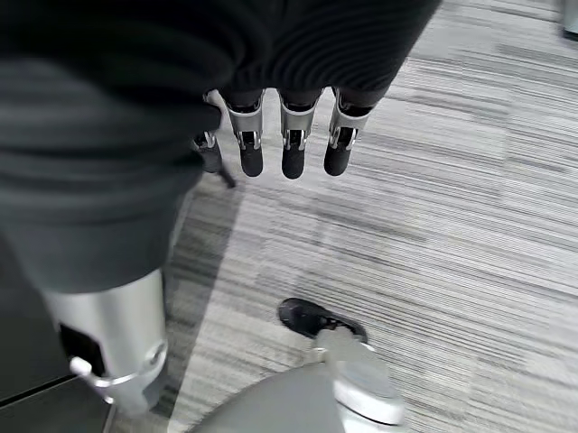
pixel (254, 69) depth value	86 millimetres
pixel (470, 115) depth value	649 millimetres
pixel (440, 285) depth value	573 millimetres
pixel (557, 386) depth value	515 millimetres
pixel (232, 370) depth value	589 millimetres
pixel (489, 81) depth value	664 millimetres
